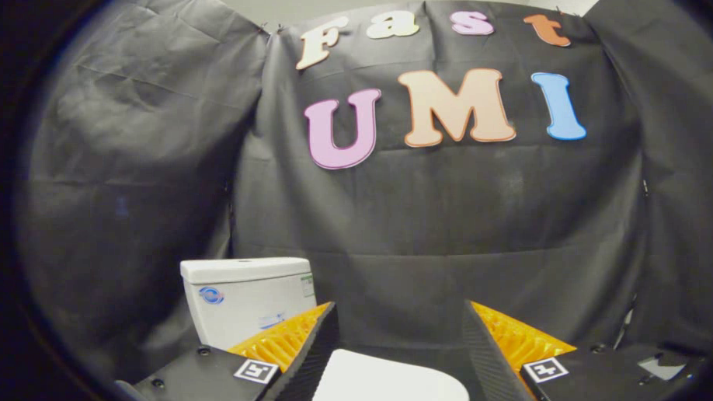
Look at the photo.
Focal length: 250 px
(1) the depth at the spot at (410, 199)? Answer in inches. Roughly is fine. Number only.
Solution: 30
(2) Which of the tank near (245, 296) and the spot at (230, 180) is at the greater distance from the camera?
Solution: spot at (230, 180)
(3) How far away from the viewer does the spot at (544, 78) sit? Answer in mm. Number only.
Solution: 615
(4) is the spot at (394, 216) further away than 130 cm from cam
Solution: no
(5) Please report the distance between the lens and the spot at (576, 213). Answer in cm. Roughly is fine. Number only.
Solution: 57
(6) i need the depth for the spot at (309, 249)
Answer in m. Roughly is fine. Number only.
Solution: 0.85
